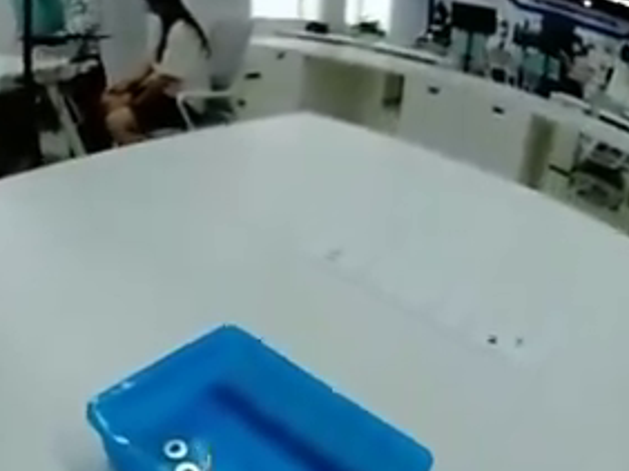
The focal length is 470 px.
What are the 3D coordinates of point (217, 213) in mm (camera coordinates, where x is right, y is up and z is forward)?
(-122, 28, 588)

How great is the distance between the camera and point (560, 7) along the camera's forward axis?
5213 mm

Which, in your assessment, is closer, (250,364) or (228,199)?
(250,364)

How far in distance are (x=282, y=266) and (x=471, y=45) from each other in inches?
211.69

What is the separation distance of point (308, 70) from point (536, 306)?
112.90 inches

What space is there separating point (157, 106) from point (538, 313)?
1911 mm

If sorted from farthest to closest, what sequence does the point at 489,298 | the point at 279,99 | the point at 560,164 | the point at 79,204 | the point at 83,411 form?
the point at 560,164 > the point at 279,99 > the point at 79,204 > the point at 489,298 > the point at 83,411

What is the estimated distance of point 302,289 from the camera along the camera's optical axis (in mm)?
464

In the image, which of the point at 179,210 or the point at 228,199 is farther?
the point at 228,199

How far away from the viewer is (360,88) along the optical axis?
3.587 m

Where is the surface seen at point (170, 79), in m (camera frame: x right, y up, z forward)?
(-0.623, 0.722, 1.995)

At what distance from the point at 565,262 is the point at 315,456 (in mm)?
518

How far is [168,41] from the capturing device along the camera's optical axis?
1.931 m

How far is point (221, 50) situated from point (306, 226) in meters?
1.833

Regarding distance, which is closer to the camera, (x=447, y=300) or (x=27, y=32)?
(x=447, y=300)

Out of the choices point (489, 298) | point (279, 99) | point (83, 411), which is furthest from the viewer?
point (279, 99)

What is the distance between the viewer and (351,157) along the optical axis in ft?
2.890

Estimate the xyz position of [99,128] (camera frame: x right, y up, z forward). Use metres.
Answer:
(-1.040, 0.551, 2.120)

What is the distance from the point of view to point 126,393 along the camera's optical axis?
248 millimetres

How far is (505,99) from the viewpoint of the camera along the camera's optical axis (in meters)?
2.332

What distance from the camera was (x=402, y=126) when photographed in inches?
108.42

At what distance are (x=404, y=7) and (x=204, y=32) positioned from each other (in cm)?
520.9

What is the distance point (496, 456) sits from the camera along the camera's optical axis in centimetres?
30.7
